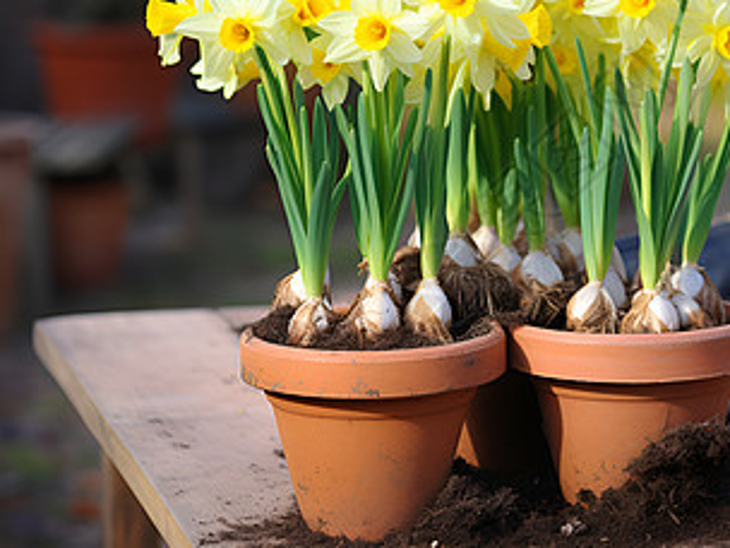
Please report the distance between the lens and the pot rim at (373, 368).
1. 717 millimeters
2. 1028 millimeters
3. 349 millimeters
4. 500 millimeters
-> 2.
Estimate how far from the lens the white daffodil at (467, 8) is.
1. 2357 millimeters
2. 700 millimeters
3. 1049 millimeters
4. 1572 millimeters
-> 3.
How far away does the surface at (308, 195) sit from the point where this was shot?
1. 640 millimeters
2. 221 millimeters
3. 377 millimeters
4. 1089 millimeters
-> 4.
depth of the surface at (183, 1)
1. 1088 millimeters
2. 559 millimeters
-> 1.
